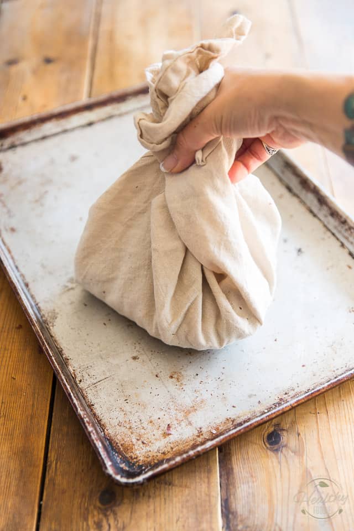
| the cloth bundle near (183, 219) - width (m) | 0.181 |
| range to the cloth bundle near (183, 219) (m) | 0.698 |
